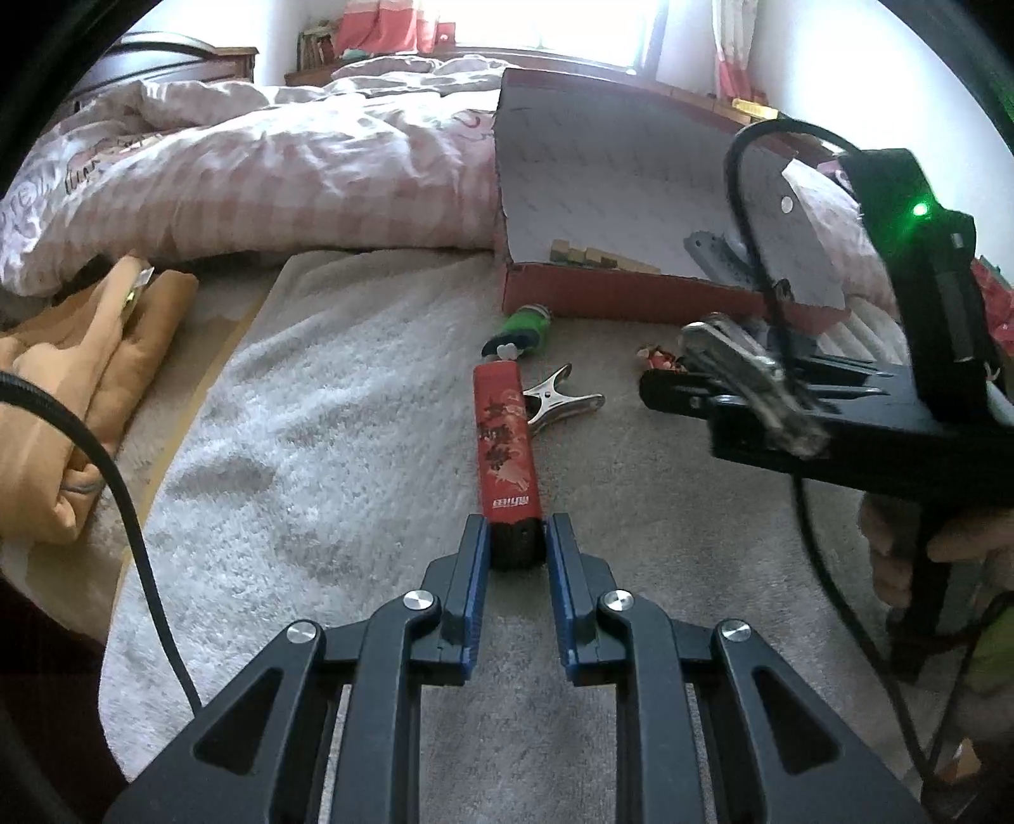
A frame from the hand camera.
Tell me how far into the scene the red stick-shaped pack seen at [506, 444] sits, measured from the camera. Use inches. 5.5 in
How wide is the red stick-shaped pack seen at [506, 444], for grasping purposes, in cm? 2.0 cm
